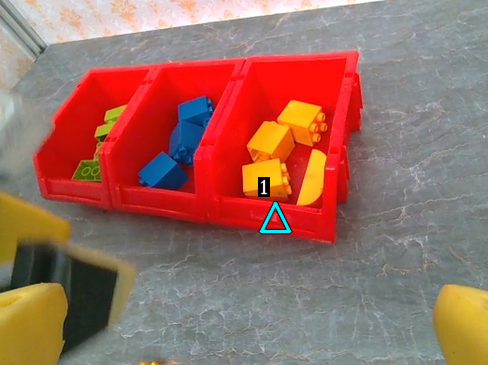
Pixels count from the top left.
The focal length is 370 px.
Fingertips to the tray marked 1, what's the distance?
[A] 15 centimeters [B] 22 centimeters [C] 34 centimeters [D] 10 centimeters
B
